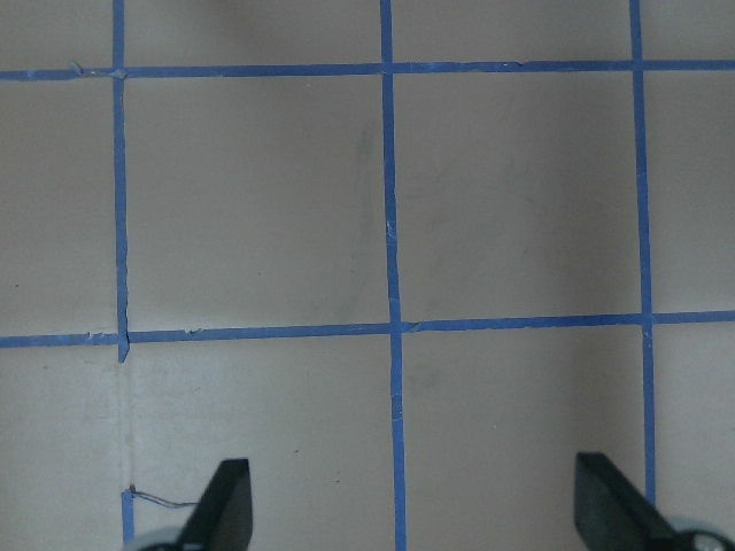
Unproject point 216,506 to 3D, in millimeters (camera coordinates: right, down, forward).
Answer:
(-34, 52, 119)

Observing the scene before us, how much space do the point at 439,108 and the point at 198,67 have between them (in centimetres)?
22.2

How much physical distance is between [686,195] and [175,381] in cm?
50.5

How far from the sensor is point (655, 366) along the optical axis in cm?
50.2

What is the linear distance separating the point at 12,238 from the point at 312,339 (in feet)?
0.931

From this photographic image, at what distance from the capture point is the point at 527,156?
1.627ft

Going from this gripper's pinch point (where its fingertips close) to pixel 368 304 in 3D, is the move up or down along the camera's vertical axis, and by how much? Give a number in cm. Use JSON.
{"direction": "up", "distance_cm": 3.1}

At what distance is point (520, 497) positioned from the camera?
1.630 ft

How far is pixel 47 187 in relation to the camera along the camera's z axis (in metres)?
0.477

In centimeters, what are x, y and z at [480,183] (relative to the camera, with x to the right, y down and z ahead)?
(10.2, -8.6, 49.4)

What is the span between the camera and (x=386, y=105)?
49.0cm

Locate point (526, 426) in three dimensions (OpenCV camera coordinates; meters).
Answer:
(0.146, 0.140, 0.497)

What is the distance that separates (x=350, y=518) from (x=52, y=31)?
20.37 inches

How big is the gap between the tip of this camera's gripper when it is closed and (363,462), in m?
0.350

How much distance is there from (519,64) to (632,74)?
10.7cm

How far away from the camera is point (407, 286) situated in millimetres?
492

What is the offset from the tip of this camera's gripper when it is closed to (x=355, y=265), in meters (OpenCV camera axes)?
(-0.025, -0.067, 0.329)

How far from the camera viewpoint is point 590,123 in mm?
498

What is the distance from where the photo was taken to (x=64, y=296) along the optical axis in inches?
18.84

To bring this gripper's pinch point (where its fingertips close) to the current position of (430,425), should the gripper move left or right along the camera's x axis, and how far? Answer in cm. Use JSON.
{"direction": "right", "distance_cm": 4.4}

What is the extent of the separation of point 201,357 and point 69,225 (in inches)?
6.58

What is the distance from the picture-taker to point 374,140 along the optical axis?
0.490 meters
